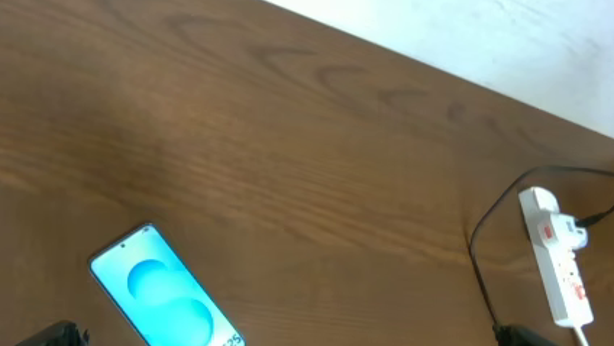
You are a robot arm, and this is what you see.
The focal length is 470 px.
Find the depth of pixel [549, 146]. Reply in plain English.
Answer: In this image, the depth of pixel [549, 146] is roughly 86.0 cm.
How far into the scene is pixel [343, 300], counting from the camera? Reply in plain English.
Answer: The photo places pixel [343, 300] at a depth of 50.2 cm.
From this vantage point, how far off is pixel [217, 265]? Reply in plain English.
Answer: From where the picture was taken, pixel [217, 265] is about 45.0 cm away.
